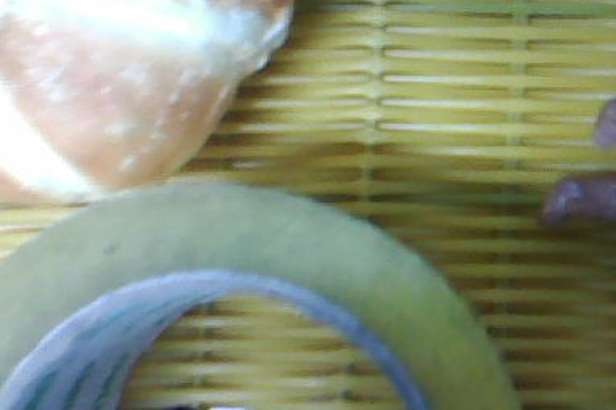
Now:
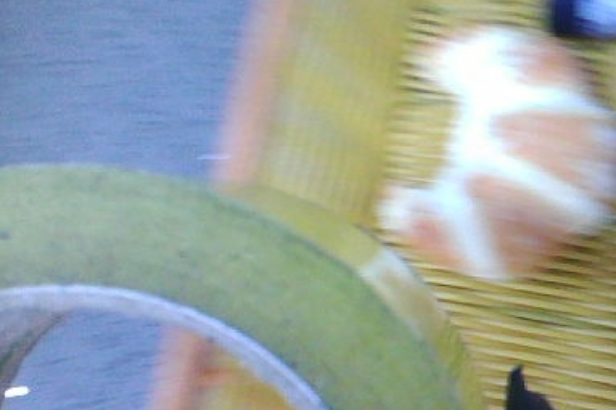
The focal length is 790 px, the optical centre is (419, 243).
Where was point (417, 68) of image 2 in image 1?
out of view
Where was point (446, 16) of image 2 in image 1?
out of view
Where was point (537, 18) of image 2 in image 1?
out of view
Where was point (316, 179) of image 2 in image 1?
out of view
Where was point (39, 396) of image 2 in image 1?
out of view
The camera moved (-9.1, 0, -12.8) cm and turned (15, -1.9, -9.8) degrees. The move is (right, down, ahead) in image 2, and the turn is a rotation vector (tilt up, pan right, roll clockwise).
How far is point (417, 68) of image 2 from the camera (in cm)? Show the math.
Match in image 1: out of view, so can't triangulate
Depth by eye ≈ 33.1 cm
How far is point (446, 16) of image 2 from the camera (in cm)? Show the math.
Match in image 1: out of view, so can't triangulate
Depth by eye ≈ 33.7 cm
